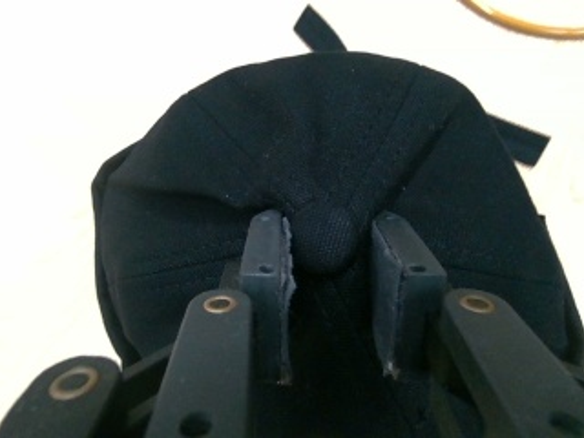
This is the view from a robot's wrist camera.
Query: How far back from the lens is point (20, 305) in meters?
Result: About 0.219 m
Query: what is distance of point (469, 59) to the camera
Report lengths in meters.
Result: About 0.224 m
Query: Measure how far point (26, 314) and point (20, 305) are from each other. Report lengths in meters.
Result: About 0.006 m
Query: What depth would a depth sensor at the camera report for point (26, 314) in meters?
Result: About 0.218 m
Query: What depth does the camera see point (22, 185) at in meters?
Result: About 0.233 m
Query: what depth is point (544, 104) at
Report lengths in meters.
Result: About 0.215 m
